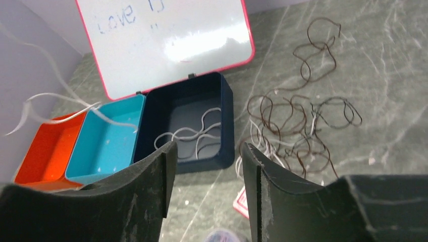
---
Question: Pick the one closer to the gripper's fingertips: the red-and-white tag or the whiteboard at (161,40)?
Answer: The red-and-white tag

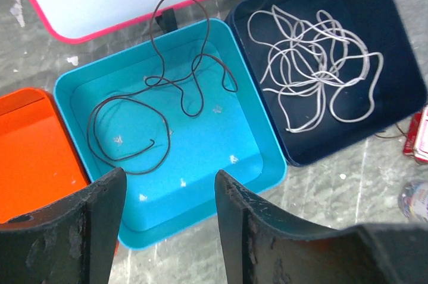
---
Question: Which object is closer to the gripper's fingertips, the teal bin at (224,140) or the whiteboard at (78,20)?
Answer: The teal bin

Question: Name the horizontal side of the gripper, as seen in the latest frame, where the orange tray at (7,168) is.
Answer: Left

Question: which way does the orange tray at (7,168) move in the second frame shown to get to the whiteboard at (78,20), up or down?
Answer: Up

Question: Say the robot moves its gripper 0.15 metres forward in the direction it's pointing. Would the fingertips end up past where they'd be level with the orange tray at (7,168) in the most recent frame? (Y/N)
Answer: Y

